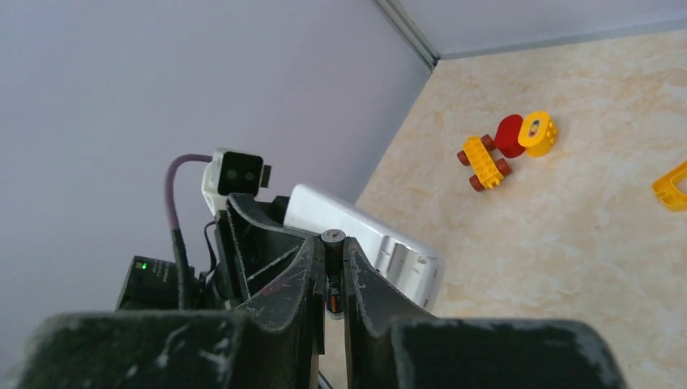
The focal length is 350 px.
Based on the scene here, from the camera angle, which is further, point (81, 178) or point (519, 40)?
point (519, 40)

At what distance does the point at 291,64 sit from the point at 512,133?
0.44 m

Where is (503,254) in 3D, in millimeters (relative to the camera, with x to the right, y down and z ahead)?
(226, 81, 493)

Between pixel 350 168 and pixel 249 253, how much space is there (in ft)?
1.92

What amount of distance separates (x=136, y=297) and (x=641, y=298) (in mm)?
493

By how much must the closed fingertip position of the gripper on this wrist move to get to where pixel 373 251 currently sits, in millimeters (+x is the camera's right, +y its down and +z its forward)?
(21, 10, 48)

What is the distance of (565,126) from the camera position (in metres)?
0.52

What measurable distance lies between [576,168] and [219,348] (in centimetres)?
55.9

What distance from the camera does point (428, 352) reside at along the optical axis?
3.1 centimetres

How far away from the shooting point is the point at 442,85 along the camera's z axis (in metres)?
0.77

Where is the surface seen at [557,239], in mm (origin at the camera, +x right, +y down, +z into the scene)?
(279, 55, 452)

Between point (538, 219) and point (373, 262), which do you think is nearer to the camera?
point (373, 262)

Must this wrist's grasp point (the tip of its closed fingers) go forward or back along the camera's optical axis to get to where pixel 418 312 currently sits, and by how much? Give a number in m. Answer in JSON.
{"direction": "back", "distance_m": 0.073}

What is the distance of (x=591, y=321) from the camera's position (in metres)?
0.39

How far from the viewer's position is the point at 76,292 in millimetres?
595

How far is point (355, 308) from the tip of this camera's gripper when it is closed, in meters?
0.07

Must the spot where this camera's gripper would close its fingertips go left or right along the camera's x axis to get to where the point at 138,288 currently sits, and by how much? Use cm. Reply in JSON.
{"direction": "left", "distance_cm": 16.7}

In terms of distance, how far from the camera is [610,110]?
1.589ft

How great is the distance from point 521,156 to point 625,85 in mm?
161

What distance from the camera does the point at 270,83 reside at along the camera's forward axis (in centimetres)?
69.1

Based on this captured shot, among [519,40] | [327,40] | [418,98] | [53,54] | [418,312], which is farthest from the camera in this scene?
[418,98]

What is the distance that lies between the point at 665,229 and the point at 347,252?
434mm

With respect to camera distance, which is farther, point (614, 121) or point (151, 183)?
point (151, 183)

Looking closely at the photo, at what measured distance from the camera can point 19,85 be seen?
502 mm

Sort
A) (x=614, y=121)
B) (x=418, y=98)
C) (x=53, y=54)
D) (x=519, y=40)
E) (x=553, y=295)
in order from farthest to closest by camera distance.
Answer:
(x=418, y=98) → (x=519, y=40) → (x=53, y=54) → (x=614, y=121) → (x=553, y=295)

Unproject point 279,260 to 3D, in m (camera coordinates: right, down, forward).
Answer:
(-0.045, 0.044, 0.243)

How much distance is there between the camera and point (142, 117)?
590 millimetres
